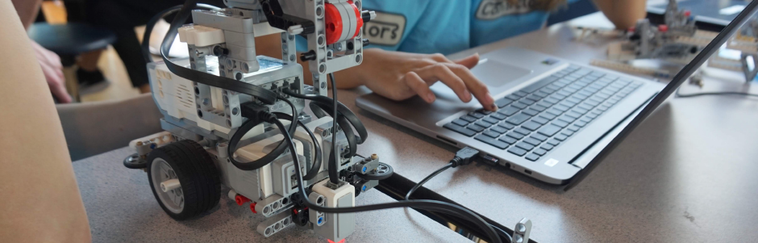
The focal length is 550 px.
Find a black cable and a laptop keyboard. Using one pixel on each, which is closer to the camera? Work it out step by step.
Black cable: at (334, 136), depth ≈ 44.7 cm
Laptop keyboard: at (546, 111), depth ≈ 72.0 cm
Comparison: 44.7 < 72.0
Answer: black cable
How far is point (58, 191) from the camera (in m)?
0.416
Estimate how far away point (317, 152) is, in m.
0.450
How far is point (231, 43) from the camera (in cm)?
43.8
